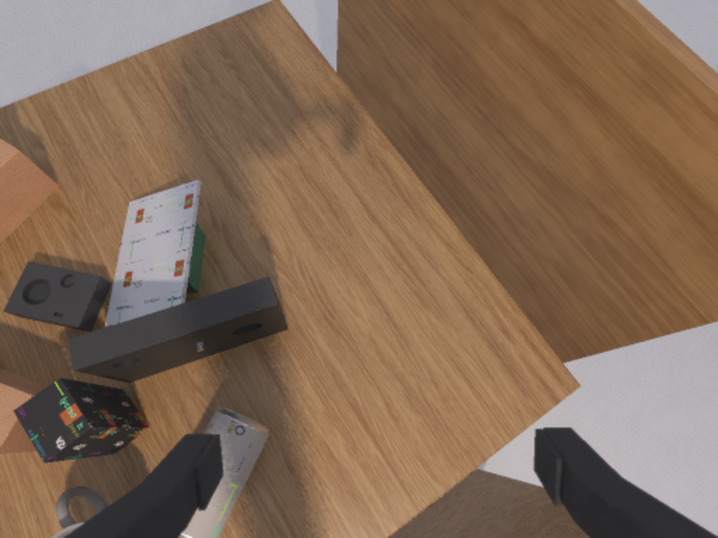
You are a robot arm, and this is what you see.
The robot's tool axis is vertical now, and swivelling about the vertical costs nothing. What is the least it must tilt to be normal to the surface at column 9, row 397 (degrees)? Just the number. 1
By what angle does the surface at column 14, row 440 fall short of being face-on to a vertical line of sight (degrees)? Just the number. 90
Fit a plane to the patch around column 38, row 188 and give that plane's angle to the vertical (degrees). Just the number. 0
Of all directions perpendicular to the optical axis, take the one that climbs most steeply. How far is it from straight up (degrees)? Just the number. 70
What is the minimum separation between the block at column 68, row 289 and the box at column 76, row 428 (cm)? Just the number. 8.7
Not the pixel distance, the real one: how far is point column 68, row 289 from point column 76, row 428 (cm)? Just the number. 21.6
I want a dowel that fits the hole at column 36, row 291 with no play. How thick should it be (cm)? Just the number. 3.3
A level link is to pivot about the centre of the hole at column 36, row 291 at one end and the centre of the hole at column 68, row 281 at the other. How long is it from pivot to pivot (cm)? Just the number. 3.7
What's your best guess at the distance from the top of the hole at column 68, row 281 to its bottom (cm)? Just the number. 0.8
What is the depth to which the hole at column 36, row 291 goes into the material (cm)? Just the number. 1.2
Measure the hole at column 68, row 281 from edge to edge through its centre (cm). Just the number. 1.8
